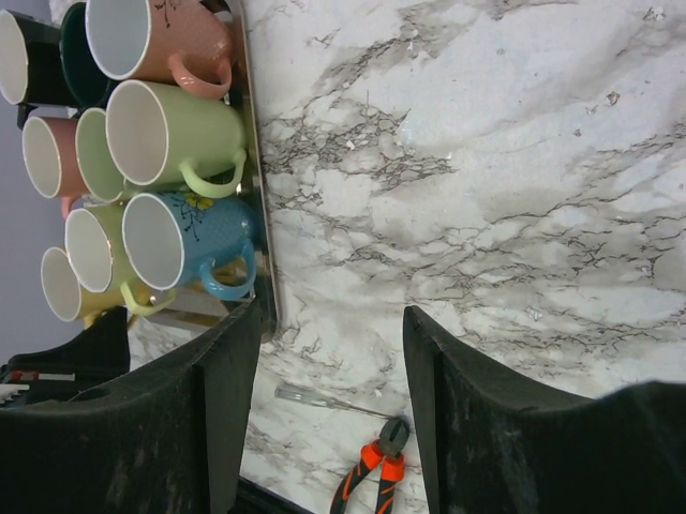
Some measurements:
In order to align with the pliers, should the arm translate left or right? Answer in a sentence.
=> It's right for the pliers.
Is the blue mug at a distance of less than 50 centimeters from the tips of the gripper fingers?
=> yes
what's the forward distance to the tray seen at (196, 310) from the fingertips along the approach axis
Round it. Tell me briefly.
=> Still 20 centimeters.
How much farther forward along the tool axis is the pliers than the fingertips? Round it. Tell me briefly.
=> 3 centimeters along the approach axis.
Lateral offset, tool tip to the tray? Round it. Tell me briefly.
=> Close to 17 centimeters to the left.
Do I correct left or right to get aligned with the yellow handle seen at (208, 190)? Tell me briefly.
=> Going by the photo, left.
